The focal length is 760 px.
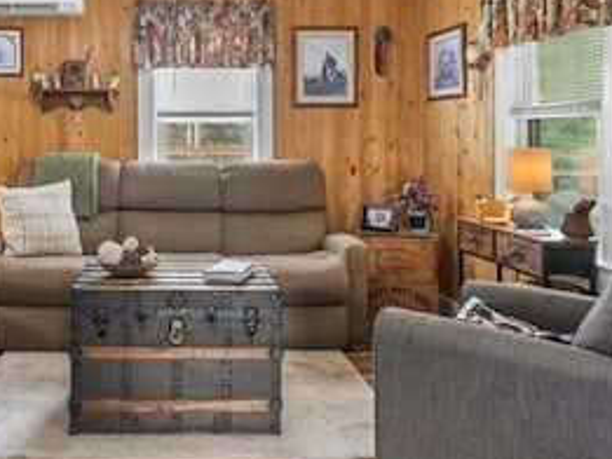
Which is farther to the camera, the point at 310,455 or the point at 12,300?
the point at 12,300

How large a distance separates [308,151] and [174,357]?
2674 millimetres

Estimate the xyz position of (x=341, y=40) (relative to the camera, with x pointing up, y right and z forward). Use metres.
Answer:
(1.40, 0.25, 5.58)

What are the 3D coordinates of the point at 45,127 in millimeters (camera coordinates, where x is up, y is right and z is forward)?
(732, -1894, 5245)

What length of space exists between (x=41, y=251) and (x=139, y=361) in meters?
1.65

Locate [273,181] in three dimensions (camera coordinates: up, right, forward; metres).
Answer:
(0.33, -0.24, 5.20)

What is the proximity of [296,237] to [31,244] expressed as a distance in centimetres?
174

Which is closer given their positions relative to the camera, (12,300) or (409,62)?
(12,300)

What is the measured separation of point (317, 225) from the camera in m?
5.24

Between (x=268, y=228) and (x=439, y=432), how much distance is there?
9.14 ft

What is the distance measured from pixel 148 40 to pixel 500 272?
2.78 meters

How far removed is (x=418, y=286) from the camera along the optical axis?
503cm

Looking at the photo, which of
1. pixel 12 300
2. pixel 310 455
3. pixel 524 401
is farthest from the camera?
pixel 12 300

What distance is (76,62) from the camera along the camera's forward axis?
5159mm

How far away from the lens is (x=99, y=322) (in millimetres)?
3231

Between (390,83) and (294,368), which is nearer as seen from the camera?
(294,368)

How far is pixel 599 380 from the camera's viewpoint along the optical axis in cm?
229

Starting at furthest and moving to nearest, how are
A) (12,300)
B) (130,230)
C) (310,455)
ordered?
1. (130,230)
2. (12,300)
3. (310,455)

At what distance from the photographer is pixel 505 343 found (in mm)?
2414

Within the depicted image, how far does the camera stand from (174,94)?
17.8ft

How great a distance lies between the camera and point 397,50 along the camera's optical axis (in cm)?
568

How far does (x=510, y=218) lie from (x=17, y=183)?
311cm

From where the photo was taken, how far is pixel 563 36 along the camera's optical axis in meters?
3.98
